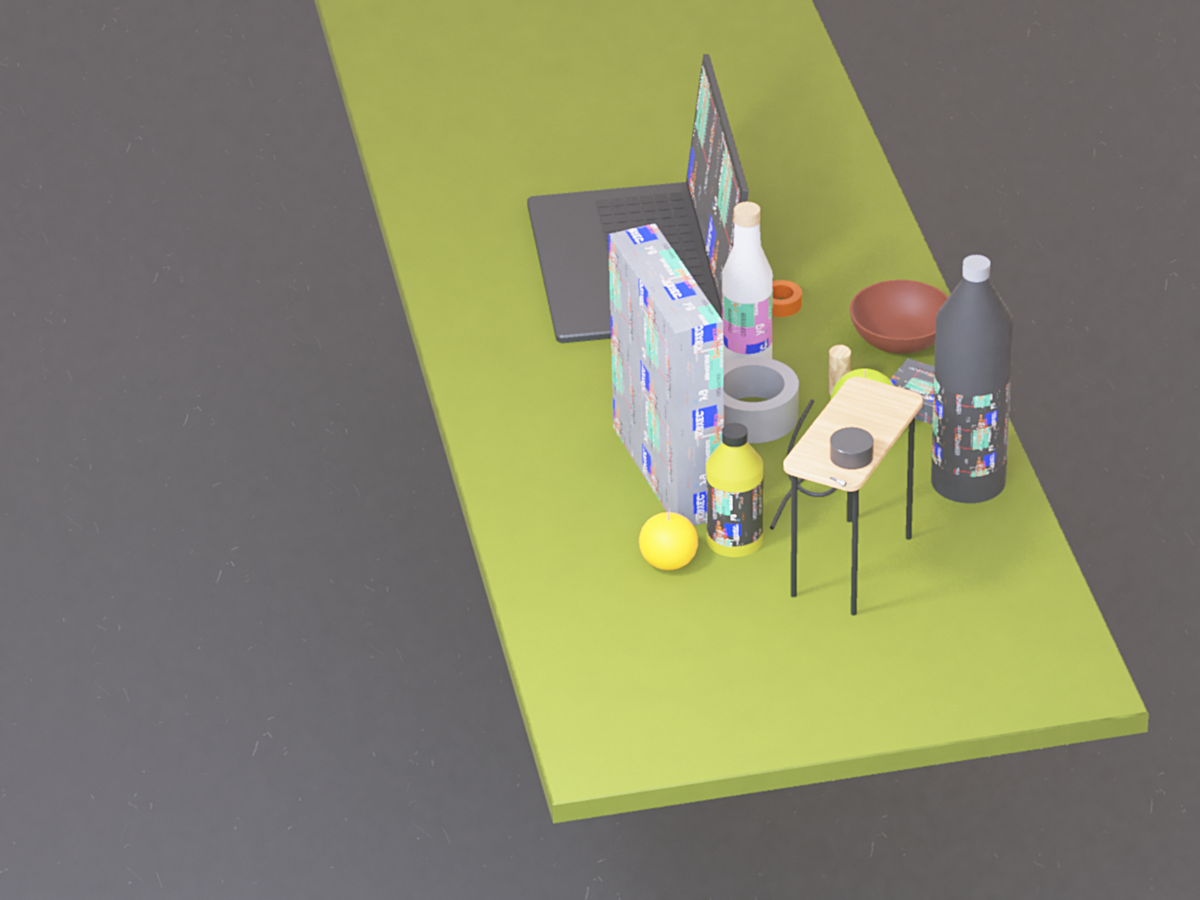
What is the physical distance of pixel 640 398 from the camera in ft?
16.287

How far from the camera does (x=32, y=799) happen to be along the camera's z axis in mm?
5746

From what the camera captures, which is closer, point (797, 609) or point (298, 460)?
point (797, 609)

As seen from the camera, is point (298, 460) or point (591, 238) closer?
point (591, 238)

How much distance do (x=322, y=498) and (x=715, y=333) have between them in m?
1.573

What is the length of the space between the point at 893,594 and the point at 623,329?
449 mm

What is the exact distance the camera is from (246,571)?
241.21 inches

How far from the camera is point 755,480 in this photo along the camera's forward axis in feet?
15.898

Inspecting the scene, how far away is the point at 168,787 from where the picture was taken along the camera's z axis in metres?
5.759

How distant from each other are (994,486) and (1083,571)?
1148 millimetres

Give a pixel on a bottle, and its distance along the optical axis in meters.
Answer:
(747, 291), 5.092 meters

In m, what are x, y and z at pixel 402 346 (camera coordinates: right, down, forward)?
(-0.304, -0.159, 6.559)

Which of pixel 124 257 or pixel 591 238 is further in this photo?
pixel 124 257

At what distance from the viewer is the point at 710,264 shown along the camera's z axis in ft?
17.501

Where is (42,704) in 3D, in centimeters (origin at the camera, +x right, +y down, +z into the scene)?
(-77.2, 35.3, 590.2)

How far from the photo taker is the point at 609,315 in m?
5.267

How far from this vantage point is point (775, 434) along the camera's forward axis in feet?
16.642

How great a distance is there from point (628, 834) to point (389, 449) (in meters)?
0.926
